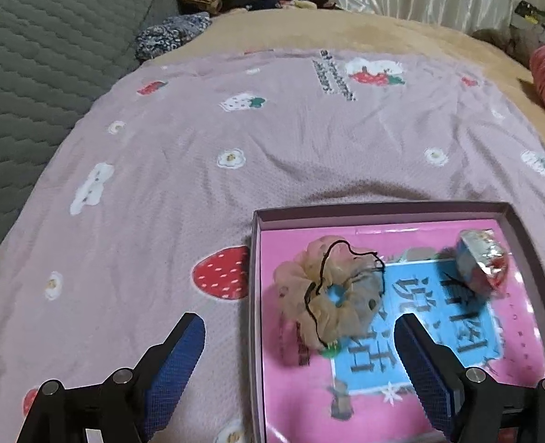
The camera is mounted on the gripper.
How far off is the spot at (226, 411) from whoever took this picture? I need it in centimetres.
18.9cm.
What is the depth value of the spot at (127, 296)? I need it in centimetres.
25.3cm.
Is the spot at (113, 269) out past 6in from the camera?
Yes.
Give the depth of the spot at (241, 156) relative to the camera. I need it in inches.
13.9in.
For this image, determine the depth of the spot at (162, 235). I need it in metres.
0.295m.
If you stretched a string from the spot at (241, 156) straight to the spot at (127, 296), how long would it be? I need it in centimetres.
21.4cm.
